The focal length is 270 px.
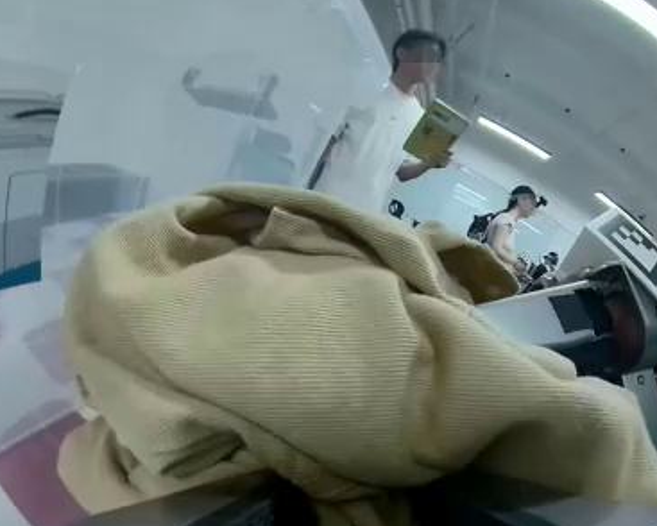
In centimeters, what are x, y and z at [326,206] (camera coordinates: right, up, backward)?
(-0.1, 2.1, -10.1)

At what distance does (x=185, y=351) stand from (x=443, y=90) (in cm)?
546.1

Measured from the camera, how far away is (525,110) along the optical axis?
3692mm

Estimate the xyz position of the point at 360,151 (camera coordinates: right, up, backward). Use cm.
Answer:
(13.5, 50.7, -122.4)

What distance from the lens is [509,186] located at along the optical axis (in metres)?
4.559

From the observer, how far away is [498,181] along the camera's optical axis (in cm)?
463.6

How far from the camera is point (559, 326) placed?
0.378 ft

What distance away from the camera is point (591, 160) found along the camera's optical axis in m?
3.467

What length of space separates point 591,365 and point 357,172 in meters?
1.250

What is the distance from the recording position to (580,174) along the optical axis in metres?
3.795

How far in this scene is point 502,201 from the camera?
15.158 ft

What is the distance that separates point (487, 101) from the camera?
4031 mm

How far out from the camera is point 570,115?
3.159 meters

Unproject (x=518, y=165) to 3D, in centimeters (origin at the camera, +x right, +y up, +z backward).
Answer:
(342.2, 200.8, -441.0)

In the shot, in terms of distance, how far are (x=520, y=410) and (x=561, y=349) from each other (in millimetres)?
93
